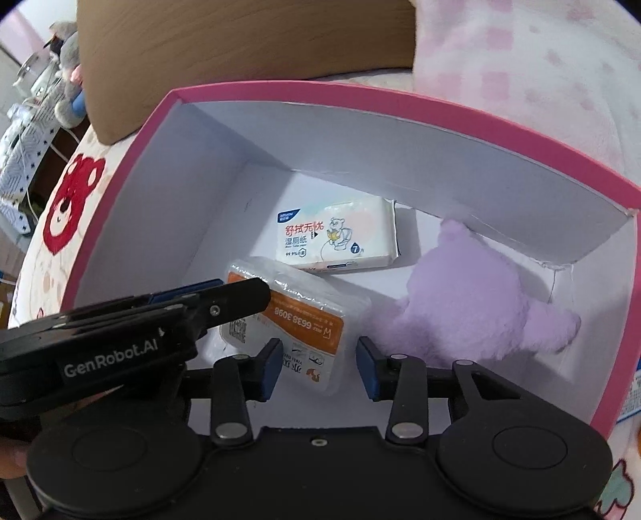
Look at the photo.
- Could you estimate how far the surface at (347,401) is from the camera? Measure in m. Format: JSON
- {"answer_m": 0.178}
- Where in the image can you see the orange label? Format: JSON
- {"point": [296, 320]}
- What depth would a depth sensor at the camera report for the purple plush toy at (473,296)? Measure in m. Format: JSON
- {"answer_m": 0.141}
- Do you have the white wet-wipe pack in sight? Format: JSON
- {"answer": true}
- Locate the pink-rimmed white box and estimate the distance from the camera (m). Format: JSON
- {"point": [400, 132], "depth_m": 0.118}
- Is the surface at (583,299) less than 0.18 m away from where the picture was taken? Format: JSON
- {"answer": true}
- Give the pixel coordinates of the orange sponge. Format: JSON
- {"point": null}
